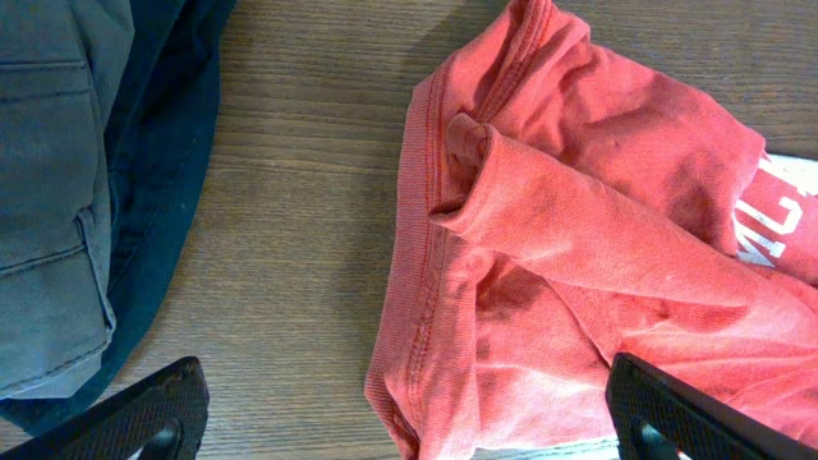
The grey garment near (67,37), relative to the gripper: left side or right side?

Confirmed: left.

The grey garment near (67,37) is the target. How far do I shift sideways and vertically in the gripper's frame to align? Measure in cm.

Move 11.2 cm left and 7.0 cm up.

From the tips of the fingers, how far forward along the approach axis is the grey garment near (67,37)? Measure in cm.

Roughly 7.8 cm ahead of the tips.

